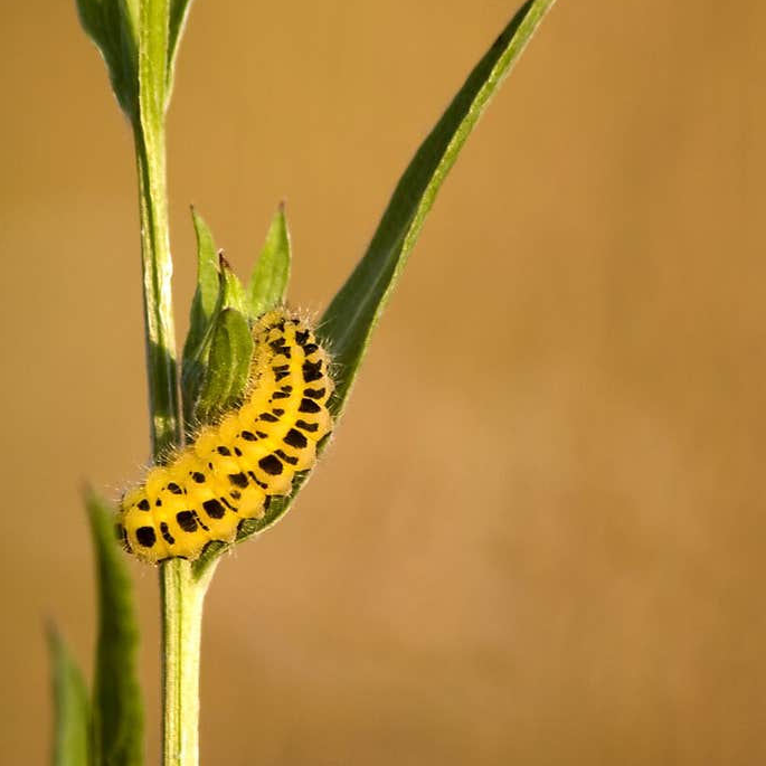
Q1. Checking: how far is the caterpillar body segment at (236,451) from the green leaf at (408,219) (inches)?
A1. The distance is about 0.7 inches.

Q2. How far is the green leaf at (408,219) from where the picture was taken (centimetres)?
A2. It's about 12.9 centimetres away.

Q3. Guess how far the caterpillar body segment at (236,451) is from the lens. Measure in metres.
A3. Roughly 0.135 metres.

